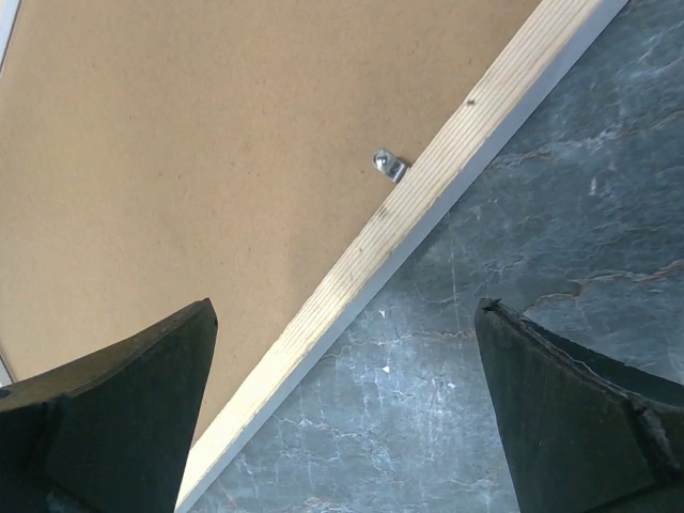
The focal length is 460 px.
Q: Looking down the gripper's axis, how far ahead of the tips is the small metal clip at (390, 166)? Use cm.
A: 6.7
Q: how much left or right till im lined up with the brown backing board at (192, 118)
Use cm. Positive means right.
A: -8.3
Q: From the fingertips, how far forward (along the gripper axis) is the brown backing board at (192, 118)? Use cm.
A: 13.3
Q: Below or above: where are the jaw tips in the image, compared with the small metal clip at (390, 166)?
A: below
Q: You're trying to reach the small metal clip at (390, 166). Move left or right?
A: right
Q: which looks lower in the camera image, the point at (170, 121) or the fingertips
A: the fingertips
